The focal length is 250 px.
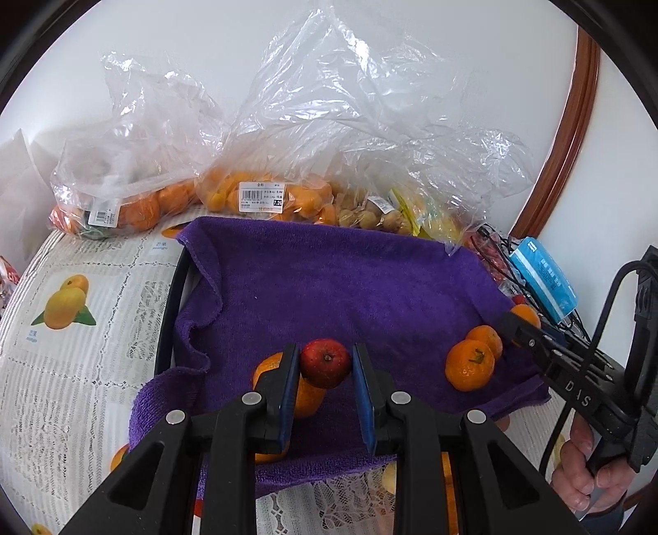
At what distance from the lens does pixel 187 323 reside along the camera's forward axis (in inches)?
5.54

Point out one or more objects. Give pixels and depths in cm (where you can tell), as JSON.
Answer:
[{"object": "purple towel", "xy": [329, 283], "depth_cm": 23.7}, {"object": "orange", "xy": [302, 393]}, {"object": "small red fruit", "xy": [325, 361], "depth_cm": 10.8}]

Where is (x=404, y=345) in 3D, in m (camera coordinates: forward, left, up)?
(0.206, -0.068, -0.052)

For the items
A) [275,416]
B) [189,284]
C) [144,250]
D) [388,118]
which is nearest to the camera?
[275,416]

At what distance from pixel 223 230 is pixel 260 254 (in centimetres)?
4.2

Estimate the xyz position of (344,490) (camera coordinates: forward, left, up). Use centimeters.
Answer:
(11.7, -1.2, -12.5)

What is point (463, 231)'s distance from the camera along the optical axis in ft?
0.808

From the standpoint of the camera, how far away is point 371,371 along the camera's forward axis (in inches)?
3.65

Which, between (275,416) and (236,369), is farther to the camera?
(236,369)

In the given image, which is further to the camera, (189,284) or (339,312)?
(339,312)

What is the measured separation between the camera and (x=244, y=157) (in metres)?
0.217

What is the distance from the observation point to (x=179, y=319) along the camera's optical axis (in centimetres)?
14.2

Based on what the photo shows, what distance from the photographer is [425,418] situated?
0.065 meters

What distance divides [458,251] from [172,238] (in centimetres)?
34.7

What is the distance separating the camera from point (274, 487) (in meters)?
0.091

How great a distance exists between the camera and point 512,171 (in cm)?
19.0

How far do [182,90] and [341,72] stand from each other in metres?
0.120

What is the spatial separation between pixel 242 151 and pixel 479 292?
29.7cm
